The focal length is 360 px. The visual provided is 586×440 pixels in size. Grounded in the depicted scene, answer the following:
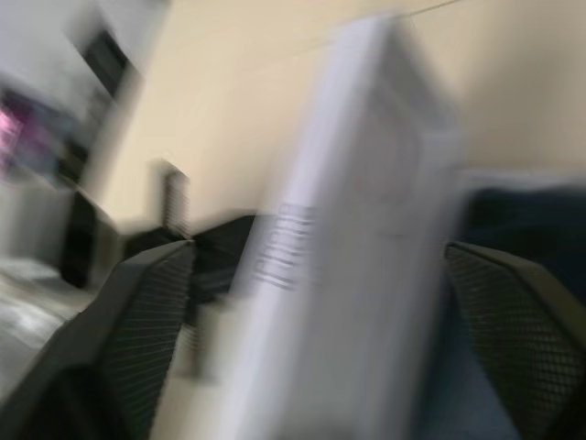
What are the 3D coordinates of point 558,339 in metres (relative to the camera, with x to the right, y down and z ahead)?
(0.045, 0.020, 0.060)

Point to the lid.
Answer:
(358,238)

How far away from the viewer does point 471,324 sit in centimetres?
9.0

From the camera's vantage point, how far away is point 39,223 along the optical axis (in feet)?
0.488

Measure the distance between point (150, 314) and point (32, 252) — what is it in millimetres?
108

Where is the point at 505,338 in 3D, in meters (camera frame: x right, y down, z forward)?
(0.045, 0.025, 0.074)

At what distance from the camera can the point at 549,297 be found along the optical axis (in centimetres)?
6.5

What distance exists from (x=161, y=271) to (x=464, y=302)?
7.5cm

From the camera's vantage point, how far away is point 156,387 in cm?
7.3

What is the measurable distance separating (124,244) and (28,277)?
4.3cm

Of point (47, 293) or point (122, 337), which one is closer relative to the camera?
point (122, 337)

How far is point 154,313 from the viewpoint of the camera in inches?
2.81

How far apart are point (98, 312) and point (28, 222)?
113 mm

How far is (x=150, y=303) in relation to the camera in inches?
2.75

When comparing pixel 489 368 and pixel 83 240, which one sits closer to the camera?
pixel 489 368

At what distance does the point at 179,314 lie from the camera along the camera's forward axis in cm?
8.9

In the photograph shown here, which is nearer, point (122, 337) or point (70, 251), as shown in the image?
point (122, 337)

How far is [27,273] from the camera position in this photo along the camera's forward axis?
146mm
